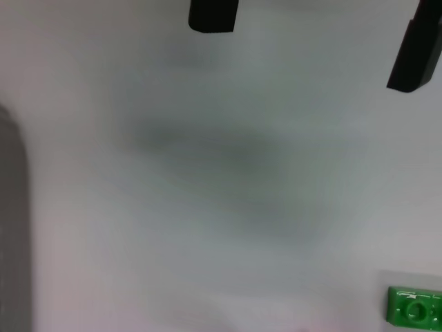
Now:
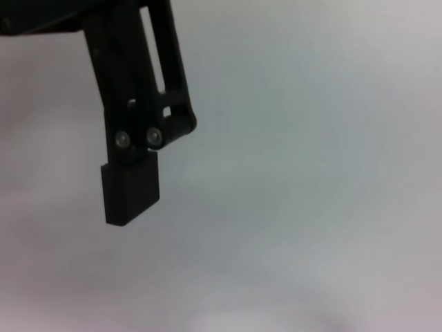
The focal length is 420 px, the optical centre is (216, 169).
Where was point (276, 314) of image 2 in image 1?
[406, 242]
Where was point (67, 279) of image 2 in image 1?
[204, 148]
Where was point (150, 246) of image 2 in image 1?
[292, 140]
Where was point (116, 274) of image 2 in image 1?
[252, 157]
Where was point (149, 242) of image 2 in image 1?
[292, 135]
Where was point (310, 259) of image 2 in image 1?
out of view
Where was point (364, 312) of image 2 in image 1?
out of view
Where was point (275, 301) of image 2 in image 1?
[409, 229]
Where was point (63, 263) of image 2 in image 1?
[204, 132]
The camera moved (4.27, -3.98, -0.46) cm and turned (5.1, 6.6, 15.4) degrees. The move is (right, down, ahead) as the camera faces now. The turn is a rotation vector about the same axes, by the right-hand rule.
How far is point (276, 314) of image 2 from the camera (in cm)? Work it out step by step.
Same point in image 1: (406, 242)
Lens distortion: small
Corrected for the turn = (406, 242) rotated by (-5.1, -6.6, -15.4) degrees = (370, 231)
Shift in x = 370 − 276 = 94 px
Pixels from centre = 370 − 216 = 154 px
Depth = (focal length × move right − pixels from centre × move ahead) ÷ shift = (420 × 4.27 − 154 × (-0.46)) ÷ 94 = (1793.4 − (-70.84)) ÷ 94 = 1864.24 ÷ 94 = 19.8 cm
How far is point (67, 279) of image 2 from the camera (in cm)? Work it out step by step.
Same point in image 1: (204, 148)
Lens distortion: small
Corrected for the turn = (204, 148) rotated by (-5.1, -6.6, -15.4) degrees = (156, 195)
Shift in x = 156 − 67 = 89 px
Pixels from centre = 156 − 216 = -60 px
Depth = (focal length × move right − pixels from centre × move ahead) ÷ shift = (420 × 4.27 − (-60) × (-0.46)) ÷ 89 = (1793.4 − 27.6) ÷ 89 = 1765.8 ÷ 89 = 19.8 cm
